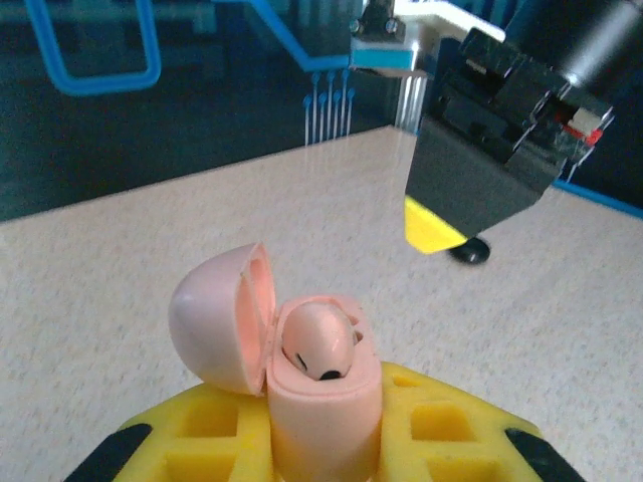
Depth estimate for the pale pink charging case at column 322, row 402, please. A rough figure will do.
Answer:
roughly 0.06 m
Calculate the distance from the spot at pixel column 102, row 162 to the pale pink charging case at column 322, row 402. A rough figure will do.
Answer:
roughly 0.58 m
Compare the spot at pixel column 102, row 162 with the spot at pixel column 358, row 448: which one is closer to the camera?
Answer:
the spot at pixel column 358, row 448
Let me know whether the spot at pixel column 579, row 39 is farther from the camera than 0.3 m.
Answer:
no
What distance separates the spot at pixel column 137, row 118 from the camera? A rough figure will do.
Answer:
roughly 0.54 m
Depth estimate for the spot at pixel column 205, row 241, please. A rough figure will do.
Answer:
roughly 0.48 m
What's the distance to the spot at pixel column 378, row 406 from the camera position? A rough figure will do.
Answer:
roughly 0.06 m
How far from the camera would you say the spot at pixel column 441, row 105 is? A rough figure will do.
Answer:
roughly 0.17 m
